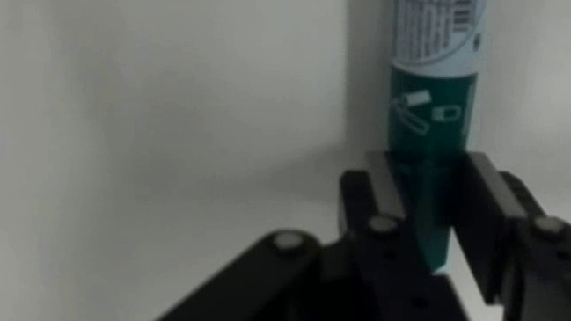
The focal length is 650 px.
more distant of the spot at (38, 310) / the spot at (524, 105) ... the spot at (38, 310)
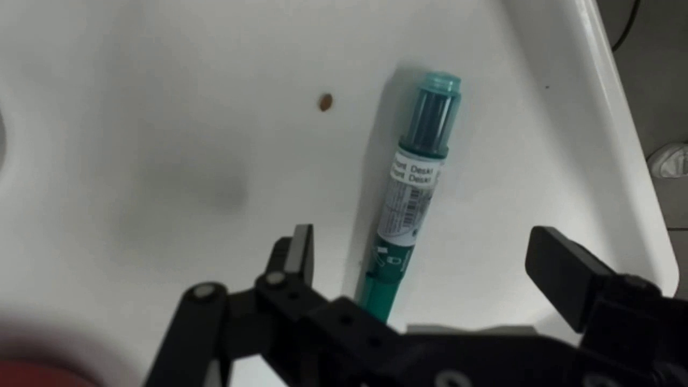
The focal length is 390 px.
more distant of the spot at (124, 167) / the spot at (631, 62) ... the spot at (631, 62)
